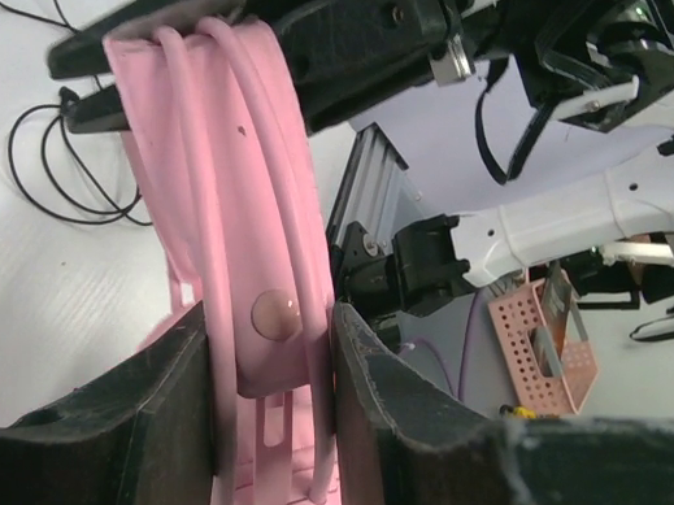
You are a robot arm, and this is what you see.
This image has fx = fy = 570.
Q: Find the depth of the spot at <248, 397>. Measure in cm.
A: The spot at <248, 397> sits 14 centimetres from the camera.
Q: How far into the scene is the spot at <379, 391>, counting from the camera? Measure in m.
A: The spot at <379, 391> has a depth from the camera of 0.09 metres.
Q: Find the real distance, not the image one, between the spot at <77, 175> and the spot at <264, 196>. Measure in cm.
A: Between the spot at <77, 175> and the spot at <264, 196>, the distance is 32 centimetres.
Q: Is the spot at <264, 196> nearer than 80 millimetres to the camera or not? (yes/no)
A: No
